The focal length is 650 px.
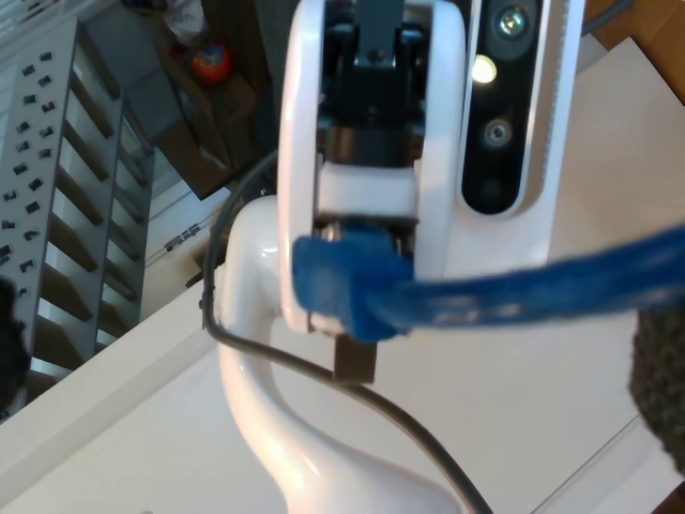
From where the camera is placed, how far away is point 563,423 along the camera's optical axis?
1.314 m

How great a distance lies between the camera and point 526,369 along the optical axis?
4.478 ft

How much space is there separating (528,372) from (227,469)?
0.634 metres

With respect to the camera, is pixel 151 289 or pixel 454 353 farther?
pixel 151 289

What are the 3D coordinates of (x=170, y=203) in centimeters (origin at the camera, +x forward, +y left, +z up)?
(488.0, 134.1, 37.9)

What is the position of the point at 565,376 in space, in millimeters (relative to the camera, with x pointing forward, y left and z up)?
(1359, -446, -252)

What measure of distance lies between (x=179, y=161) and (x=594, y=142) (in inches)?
134.36

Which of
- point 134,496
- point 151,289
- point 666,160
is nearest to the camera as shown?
point 134,496

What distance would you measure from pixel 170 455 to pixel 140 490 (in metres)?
0.076

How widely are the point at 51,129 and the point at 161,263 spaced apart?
160.7cm

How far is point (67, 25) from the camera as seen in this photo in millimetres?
3586

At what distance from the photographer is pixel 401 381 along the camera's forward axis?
1337 millimetres

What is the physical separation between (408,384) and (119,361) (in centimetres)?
57.1

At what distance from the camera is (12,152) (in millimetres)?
3180

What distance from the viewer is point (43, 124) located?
3.262 m

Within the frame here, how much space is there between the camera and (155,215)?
4842 millimetres

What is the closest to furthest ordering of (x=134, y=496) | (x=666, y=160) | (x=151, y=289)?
(x=134, y=496) → (x=666, y=160) → (x=151, y=289)

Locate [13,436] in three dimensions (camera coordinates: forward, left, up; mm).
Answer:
(1186, 609, -328)

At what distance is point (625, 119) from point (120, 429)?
4.688ft

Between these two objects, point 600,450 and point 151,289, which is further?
point 151,289

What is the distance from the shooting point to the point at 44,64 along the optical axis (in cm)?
344.8

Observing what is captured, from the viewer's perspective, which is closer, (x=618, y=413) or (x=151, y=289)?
(x=618, y=413)

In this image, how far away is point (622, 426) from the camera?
1.314 m
